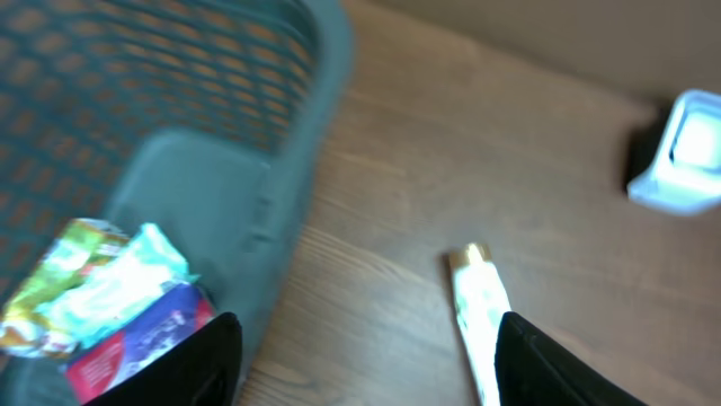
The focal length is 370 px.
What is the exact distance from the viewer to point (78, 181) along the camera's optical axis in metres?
0.382

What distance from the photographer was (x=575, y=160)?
1.695ft

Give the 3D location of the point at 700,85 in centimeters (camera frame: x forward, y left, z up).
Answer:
(49.7, -46.4, 16.3)

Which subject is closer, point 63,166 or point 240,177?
point 63,166

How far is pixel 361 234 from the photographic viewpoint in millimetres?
471

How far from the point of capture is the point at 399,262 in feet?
1.513

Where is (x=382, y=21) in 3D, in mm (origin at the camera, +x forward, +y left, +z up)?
(581, -33, 289)

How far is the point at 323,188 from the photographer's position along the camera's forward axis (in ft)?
1.601

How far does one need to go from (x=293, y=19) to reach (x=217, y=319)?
8.93 inches

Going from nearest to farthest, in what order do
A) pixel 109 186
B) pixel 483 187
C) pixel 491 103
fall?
1. pixel 109 186
2. pixel 483 187
3. pixel 491 103

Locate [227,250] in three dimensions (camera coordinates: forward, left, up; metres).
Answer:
(0.426, 0.157, -0.055)

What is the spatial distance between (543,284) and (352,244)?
0.247 metres

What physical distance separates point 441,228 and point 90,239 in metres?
0.395

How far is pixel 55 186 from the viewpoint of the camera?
0.360 metres

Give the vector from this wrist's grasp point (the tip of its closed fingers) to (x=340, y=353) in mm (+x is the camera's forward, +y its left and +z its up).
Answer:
(330, 23, -140)

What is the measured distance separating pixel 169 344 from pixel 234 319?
1.002 feet

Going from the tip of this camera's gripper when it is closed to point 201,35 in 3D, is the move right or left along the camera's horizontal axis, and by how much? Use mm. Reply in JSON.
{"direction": "left", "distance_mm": 132}

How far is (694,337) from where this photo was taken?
446mm

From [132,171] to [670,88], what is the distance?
73.7cm

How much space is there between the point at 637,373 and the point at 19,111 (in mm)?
688

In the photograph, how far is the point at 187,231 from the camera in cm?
43.1

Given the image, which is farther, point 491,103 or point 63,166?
point 491,103

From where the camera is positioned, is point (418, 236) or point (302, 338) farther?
point (418, 236)

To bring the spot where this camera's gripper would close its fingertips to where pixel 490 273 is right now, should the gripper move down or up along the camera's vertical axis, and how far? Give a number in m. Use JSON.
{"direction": "down", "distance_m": 0.044}

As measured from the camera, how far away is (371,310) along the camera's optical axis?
442mm

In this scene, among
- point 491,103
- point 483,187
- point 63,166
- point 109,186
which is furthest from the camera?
point 491,103

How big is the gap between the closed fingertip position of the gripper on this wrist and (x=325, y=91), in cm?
15.6
